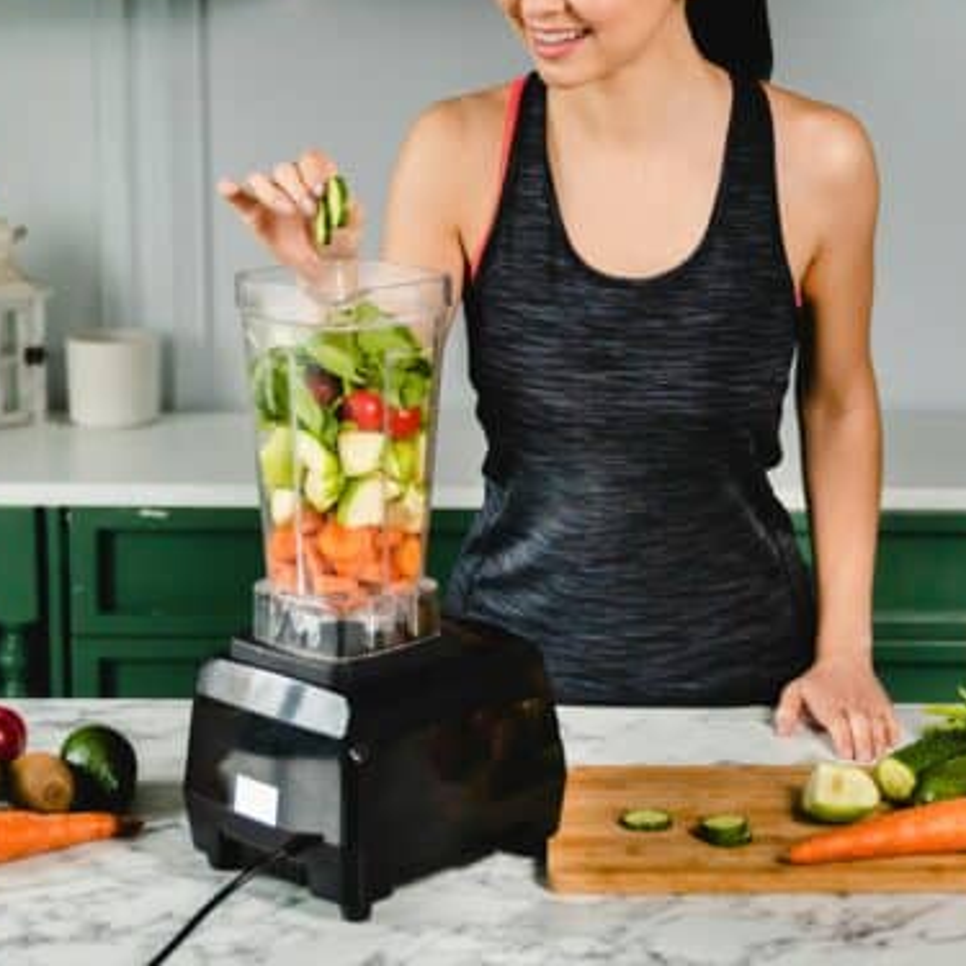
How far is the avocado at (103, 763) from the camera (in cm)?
205.5
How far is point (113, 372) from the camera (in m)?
3.91
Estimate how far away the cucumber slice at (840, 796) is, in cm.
200.8
